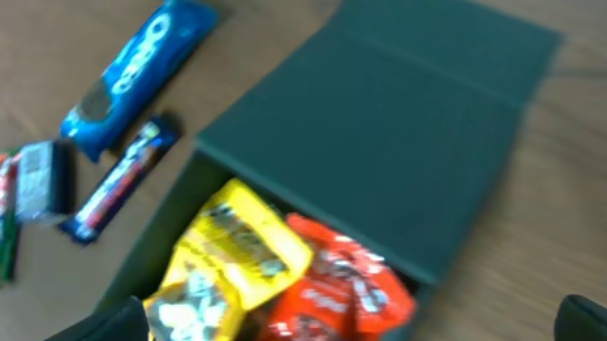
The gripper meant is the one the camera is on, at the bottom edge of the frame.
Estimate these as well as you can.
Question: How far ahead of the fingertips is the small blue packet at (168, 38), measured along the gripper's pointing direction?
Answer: 34.3 cm forward.

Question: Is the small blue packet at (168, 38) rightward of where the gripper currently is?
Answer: no

